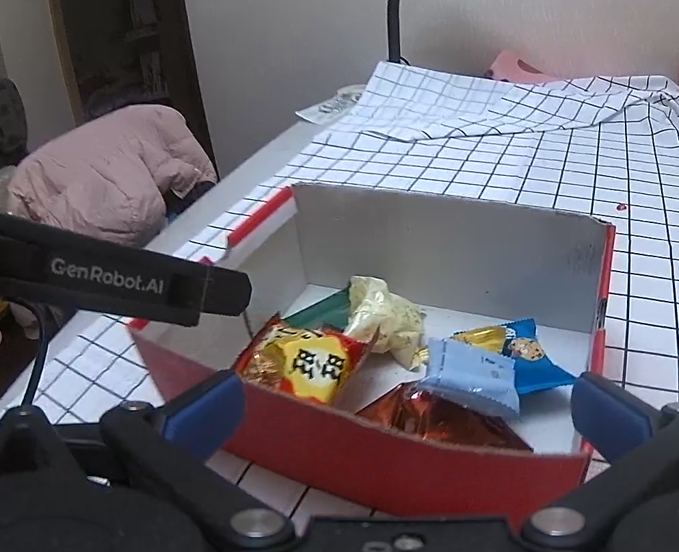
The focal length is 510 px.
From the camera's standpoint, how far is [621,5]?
33.70 inches

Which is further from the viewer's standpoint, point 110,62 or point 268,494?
point 110,62

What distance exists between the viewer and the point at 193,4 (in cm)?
122.0

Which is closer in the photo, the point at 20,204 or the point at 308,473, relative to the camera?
the point at 308,473

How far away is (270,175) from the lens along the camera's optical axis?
2.444 feet

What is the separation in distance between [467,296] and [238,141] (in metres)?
1.147

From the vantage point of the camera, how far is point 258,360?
339mm

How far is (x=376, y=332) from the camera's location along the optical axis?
1.243 ft

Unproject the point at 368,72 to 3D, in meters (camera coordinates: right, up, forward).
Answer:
(0.060, 0.490, 1.161)

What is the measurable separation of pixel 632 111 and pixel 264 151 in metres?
0.644

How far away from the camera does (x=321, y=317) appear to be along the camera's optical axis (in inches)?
17.18

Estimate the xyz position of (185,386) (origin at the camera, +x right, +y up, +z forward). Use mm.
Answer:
(-97, -68, 302)

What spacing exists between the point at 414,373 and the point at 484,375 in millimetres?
120

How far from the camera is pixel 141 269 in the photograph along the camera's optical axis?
13.1 cm

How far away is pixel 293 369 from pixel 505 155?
519 mm

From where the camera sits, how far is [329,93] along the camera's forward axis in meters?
1.230

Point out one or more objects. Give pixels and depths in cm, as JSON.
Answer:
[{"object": "copper foil pouch", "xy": [442, 411], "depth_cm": 28.2}]

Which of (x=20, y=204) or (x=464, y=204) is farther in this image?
(x=20, y=204)
